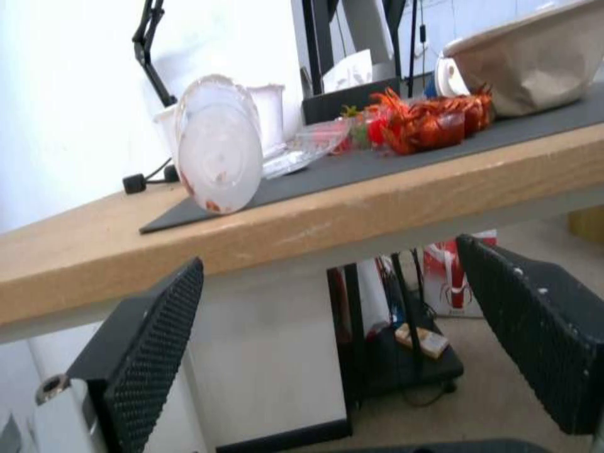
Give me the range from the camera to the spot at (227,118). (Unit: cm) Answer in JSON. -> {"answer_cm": 19.4}
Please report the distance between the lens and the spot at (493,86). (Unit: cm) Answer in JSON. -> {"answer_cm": 30.4}
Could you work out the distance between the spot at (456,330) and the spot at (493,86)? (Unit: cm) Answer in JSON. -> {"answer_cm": 121.3}
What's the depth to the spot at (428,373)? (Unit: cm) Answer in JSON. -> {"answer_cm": 104.9}
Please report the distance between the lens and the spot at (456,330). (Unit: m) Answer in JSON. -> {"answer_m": 1.335}
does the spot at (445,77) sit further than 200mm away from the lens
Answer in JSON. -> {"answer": true}
